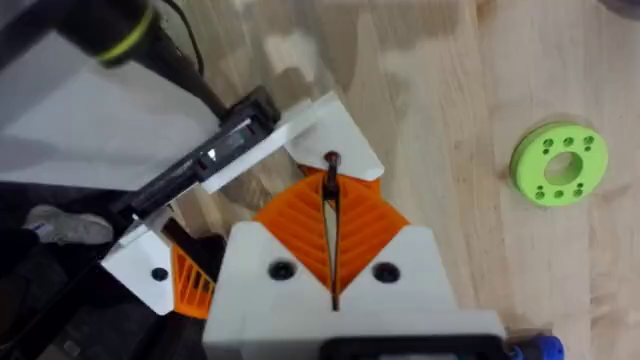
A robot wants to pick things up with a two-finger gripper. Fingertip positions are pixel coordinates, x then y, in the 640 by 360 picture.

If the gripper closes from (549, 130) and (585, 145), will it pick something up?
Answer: No

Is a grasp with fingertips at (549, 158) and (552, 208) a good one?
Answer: Yes

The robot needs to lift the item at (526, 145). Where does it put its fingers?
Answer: [[517, 201], [553, 161]]

